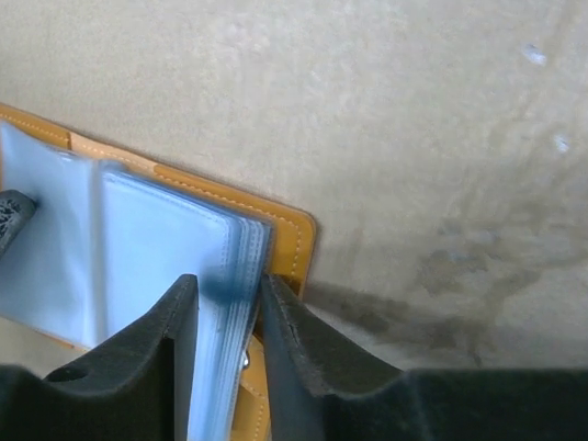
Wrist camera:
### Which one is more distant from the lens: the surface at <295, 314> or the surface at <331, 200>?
the surface at <331, 200>

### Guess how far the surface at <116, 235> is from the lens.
6.7 inches

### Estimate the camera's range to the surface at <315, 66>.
4.9 inches

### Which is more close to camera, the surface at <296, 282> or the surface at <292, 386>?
the surface at <292, 386>

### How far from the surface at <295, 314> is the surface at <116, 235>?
3.6 inches

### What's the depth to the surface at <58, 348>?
9.2 inches

